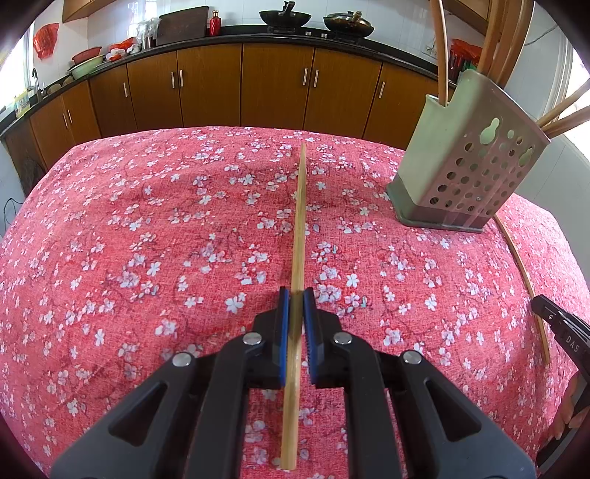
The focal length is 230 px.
Work out how far the perforated grey holder at [468, 176] is from the red floral tablecloth at [148, 235]. Answer: 0.255 m
Could you tell me how far apart the spot at pixel [480, 295] and the spot at pixel [393, 209] really are? Answer: 0.115 m
Estimate the distance that separates the spot at pixel [195, 275] and the spot at pixel [272, 133]. Answer: 0.203 m
How far is the red floral tablecloth at [148, 235] from me, looking through this camera? Answer: 0.143 m
What depth would a depth sensor at the camera report for the perforated grey holder at [468, 176]? Answer: 0.139 m
